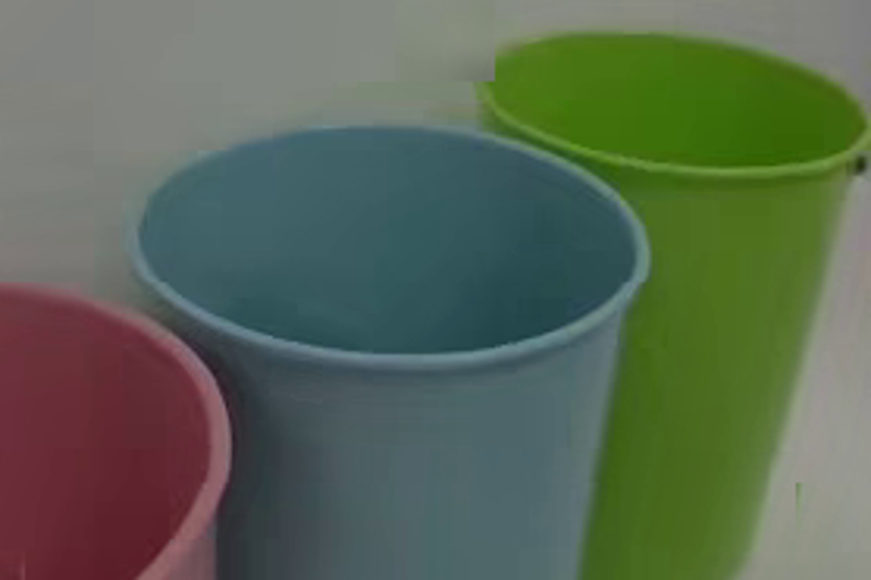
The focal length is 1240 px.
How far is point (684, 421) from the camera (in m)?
0.504
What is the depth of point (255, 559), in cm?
37.1
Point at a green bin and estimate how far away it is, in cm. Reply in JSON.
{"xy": [740, 189], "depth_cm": 44.7}
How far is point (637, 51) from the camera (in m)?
0.584
